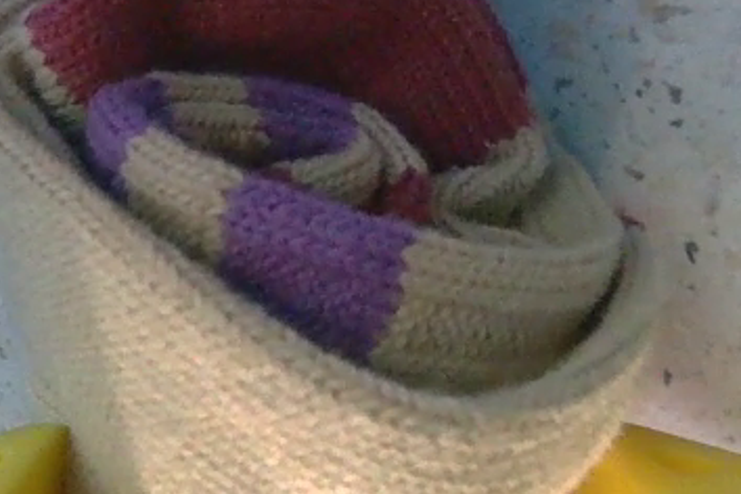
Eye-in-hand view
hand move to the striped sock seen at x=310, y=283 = 0.1 centimeters to the left / 3.5 centimeters up / 1.4 centimeters back
